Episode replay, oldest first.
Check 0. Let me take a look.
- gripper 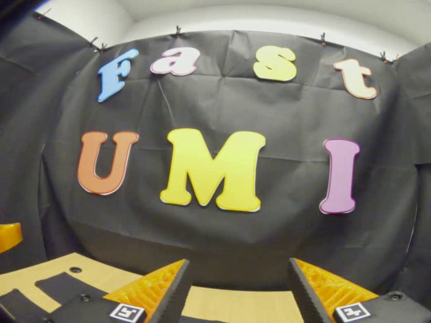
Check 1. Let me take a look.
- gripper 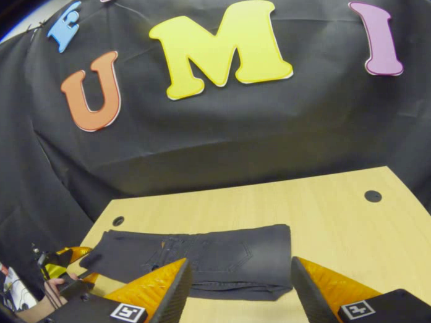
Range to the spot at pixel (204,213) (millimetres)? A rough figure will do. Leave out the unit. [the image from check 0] 647
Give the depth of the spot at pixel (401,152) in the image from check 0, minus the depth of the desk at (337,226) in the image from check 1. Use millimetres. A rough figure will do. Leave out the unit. 236
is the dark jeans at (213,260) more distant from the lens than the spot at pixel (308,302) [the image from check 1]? Yes.
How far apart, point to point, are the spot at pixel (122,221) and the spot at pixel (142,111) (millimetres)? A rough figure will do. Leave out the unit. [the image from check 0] 490
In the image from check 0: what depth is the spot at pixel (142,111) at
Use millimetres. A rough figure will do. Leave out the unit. 750
